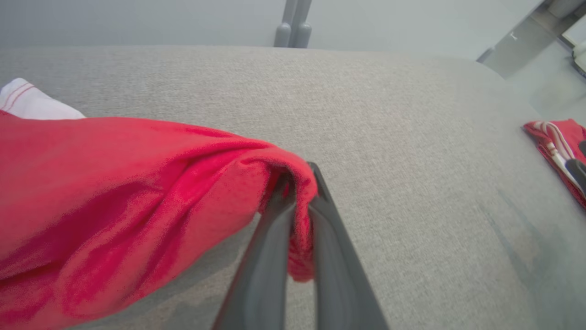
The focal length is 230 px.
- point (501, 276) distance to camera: 20.1 cm
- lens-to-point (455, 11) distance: 72.1 cm
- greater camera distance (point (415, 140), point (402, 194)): point (415, 140)
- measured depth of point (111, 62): 21.9 cm
